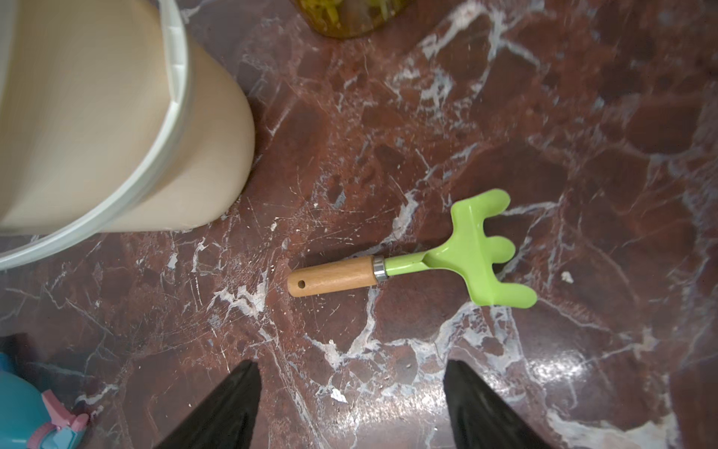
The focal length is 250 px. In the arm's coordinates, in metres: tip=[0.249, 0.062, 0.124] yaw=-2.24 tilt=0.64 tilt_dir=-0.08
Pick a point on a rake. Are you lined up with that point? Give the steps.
Rake: at (408, 268)
Spot straight below the gripper: (409, 300)
Offset right in the picture ≈ 0.002 m
Offset up in the picture ≈ 0.025 m
Picture right, in the arm's axes = (cos(yaw), sin(yaw)) = (cos(-2.24), sin(-2.24)) = (-0.620, -0.784)
Picture up, in the arm's axes = (-sin(yaw), cos(yaw)) = (0.784, -0.620)
Move = offset right × picture right + offset up × picture up = 0.002 × (-0.620, -0.784) + 0.025 × (0.784, -0.620) = (0.018, -0.017) m
New position = tip + move = (0.249, 0.062) + (0.018, -0.017) = (0.267, 0.045) m
Distance to move = √(0.018² + (-0.017)²) = 0.025 m
Lined up (within 0.02 m)? 0.025 ≥ 0.02, so no
